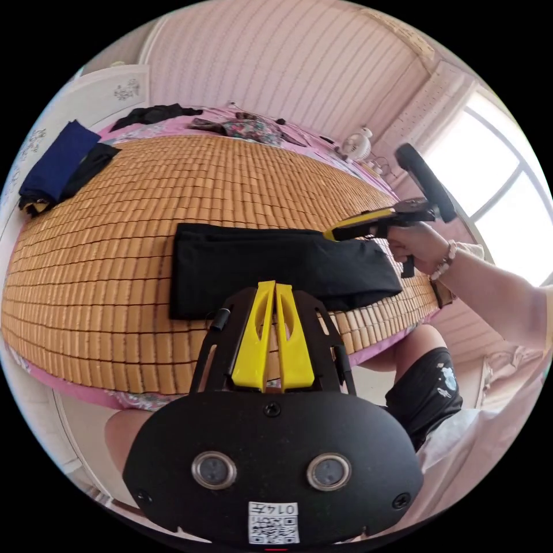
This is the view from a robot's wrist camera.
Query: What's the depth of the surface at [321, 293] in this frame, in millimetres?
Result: Looks like 278 mm.
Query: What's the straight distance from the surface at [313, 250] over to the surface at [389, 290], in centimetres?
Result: Best guess: 24.1 cm.
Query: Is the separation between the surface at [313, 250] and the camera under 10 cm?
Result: No
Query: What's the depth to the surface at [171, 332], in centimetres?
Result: The depth is 17.8 cm.
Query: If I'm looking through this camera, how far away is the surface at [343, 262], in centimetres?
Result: It's roughly 33.9 cm from the lens.
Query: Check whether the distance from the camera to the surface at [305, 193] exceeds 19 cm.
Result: Yes
